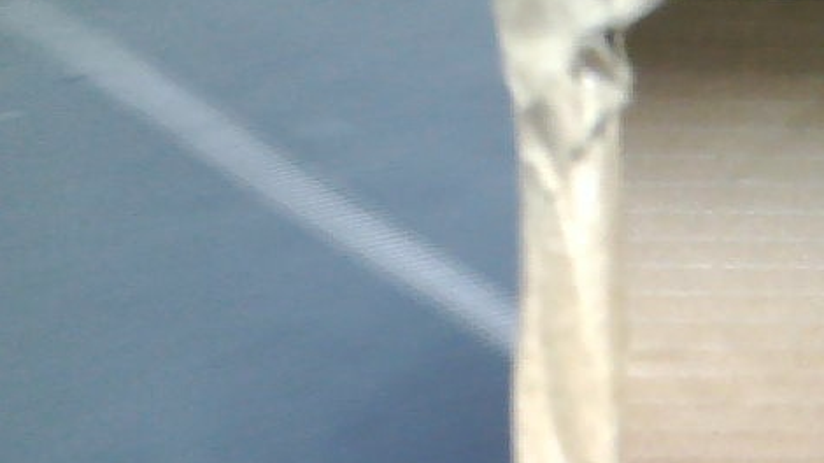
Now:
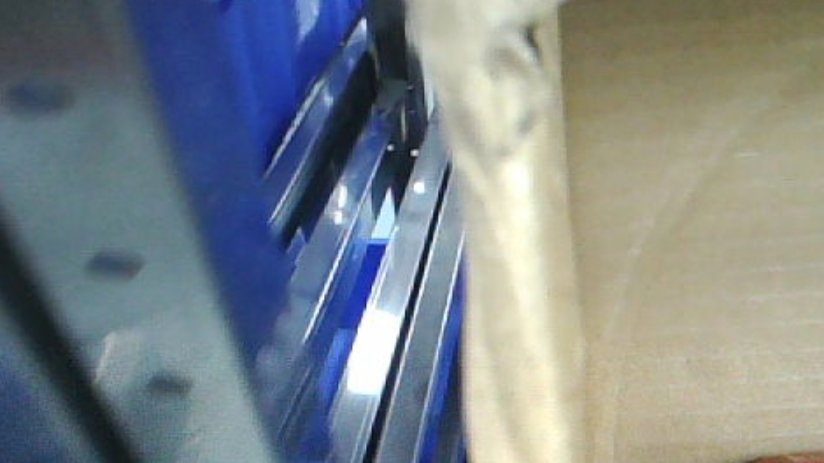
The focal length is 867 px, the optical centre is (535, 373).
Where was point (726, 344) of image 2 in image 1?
[732, 362]
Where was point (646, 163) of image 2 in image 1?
[659, 180]
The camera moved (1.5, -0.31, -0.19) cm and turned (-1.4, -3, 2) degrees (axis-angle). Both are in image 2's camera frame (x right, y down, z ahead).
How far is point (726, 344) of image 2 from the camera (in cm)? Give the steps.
Match in image 1: (732, 362)
Lens distortion: small
Without the rotation = (732, 362) rotated by (1.4, 3, -2) degrees = (780, 333)
Shift in x = 780 - 726 = 54 px
Pixels from centre = 780 - 535 = 245 px
Depth = (focal length * move right - pixels from centre * move ahead) / shift = (867 * 1.5 - 245 * (-0.19)) / 54 = (1300.5 - (-46.55)) / 54 = 1347.05 / 54 = 24.9 cm
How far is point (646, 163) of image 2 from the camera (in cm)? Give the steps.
Match in image 1: (659, 180)
Lens distortion: small
Without the rotation = (659, 180) rotated by (1.4, 3, -2) degrees = (699, 151)
Shift in x = 699 - 646 = 53 px
Pixels from centre = 699 - 535 = 164 px
Depth = (focal length * move right - pixels from centre * move ahead) / shift = (867 * 1.5 - 164 * (-0.19)) / 53 = (1300.5 - (-31.16)) / 53 = 1331.66 / 53 = 25.1 cm
